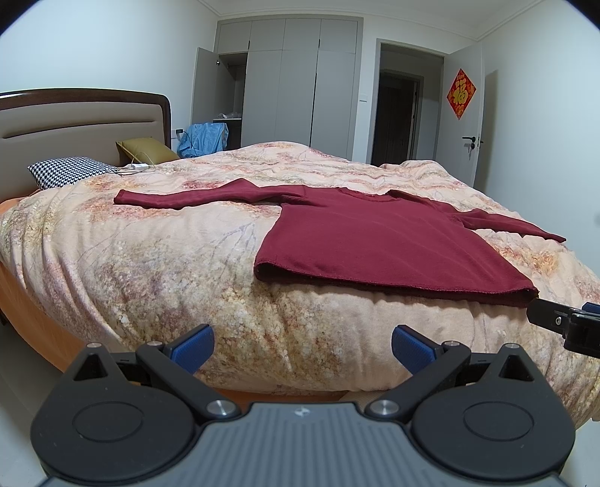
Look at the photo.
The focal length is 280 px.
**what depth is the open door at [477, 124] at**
approximately 1917mm

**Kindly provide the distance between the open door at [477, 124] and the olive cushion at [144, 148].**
approximately 2657mm

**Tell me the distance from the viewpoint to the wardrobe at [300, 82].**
approximately 2644mm

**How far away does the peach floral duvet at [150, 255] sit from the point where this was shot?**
approximately 349mm

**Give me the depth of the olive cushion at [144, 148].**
approximately 1504mm

